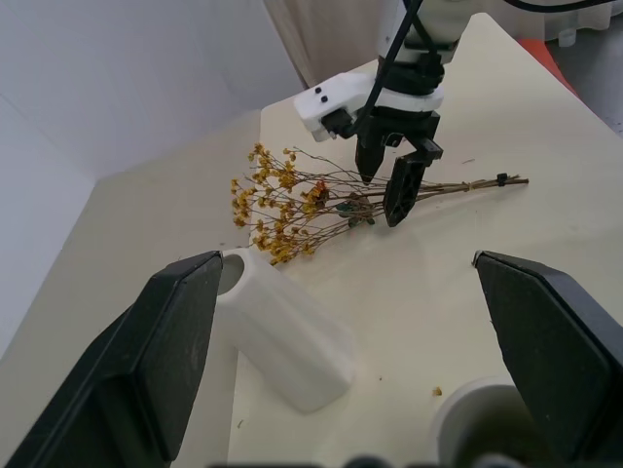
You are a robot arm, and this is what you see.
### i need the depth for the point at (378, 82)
Around 0.302 metres.

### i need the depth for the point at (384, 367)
Approximately 0.312 metres.

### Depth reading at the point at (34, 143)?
It's 0.723 metres away.

